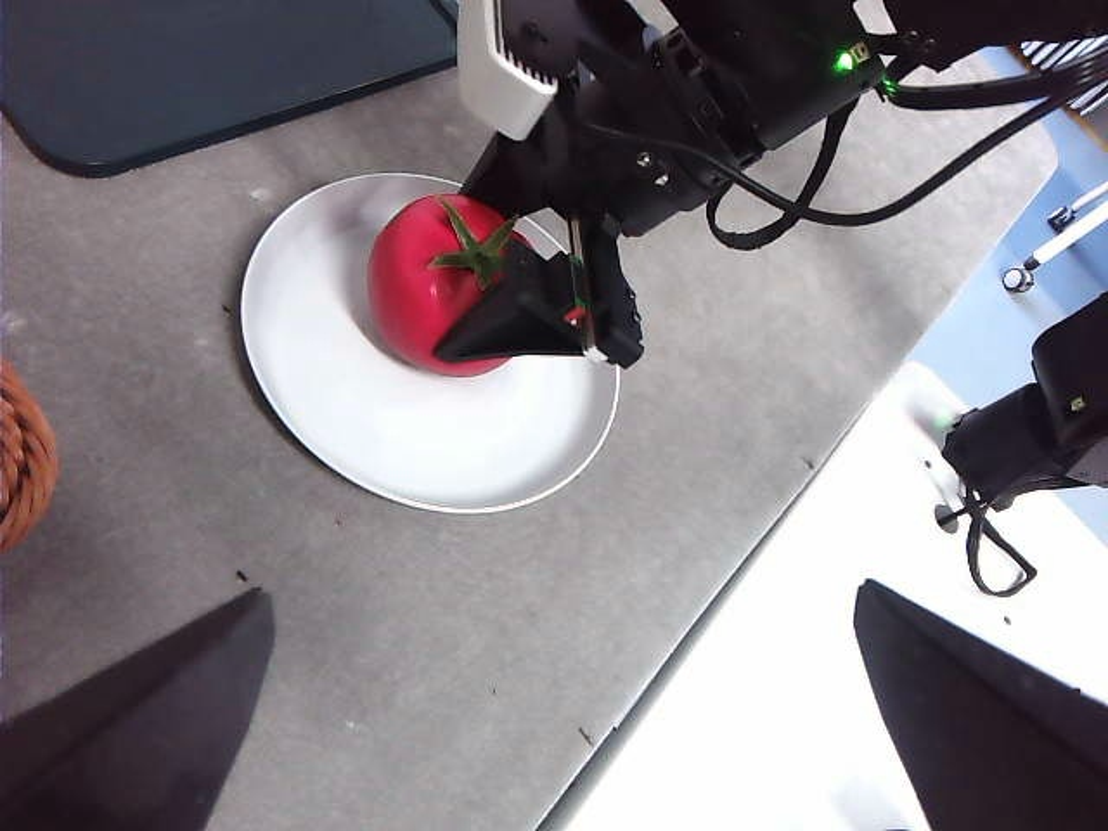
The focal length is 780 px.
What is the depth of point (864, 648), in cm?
11.8
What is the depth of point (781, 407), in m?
0.487
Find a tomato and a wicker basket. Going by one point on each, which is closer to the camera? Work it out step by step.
Tomato: at (433, 269), depth ≈ 33.8 cm
Wicker basket: at (28, 449), depth ≈ 24.1 cm
Comparison: 24.1 < 33.8
Answer: wicker basket
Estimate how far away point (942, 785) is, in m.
0.098
